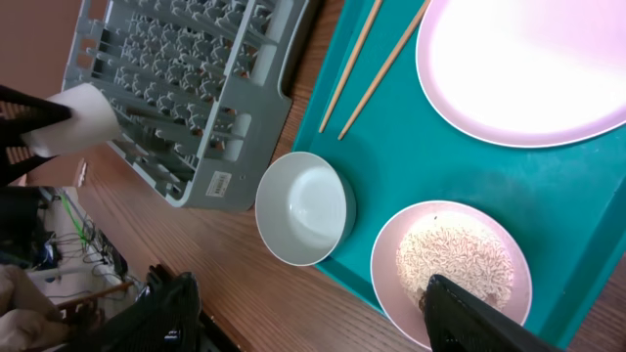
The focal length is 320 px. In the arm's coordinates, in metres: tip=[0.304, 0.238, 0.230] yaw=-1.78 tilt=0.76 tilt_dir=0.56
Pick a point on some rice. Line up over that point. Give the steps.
Rice: at (451, 247)
Going straight down, the gripper lands at: (451, 233)
Error right in the picture ≈ 0.001 m
Error up in the picture ≈ -0.012 m
Picture right, in the arm's axes = (cos(yaw), sin(yaw)) = (cos(-1.78), sin(-1.78)) = (-0.208, -0.978)
Picture up, in the arm's axes = (-sin(yaw), cos(yaw)) = (0.978, -0.208)
Move = error right × picture right + error up × picture up = 0.001 × (-0.208, -0.978) + (-0.012) × (0.978, -0.208) = (-0.012, 0.002) m
New position = tip + move = (0.304, 0.238) + (-0.012, 0.002) = (0.292, 0.240) m
Distance to move = √((-0.012)² + 0.002²) = 0.012 m
Lined up before the move (within 0.02 m)? 0.012 < 0.02, so yes
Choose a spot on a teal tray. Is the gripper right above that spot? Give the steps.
Teal tray: at (551, 191)
Going straight down, the gripper lands at: (451, 233)
Error right in the picture ≈ 0.075 m
Error up in the picture ≈ 0.037 m
Picture right, in the arm's axes = (cos(yaw), sin(yaw)) = (cos(-1.78), sin(-1.78)) = (-0.208, -0.978)
Picture up, in the arm's axes = (-sin(yaw), cos(yaw)) = (0.978, -0.208)
Move = error right × picture right + error up × picture up = 0.075 × (-0.208, -0.978) + 0.037 × (0.978, -0.208) = (0.021, -0.081) m
New position = tip + move = (0.304, 0.238) + (0.021, -0.081) = (0.325, 0.157) m
Distance to move = √(0.021² + (-0.081)²) = 0.084 m
Lined up (within 0.02 m)? 0.084 ≥ 0.02, so no
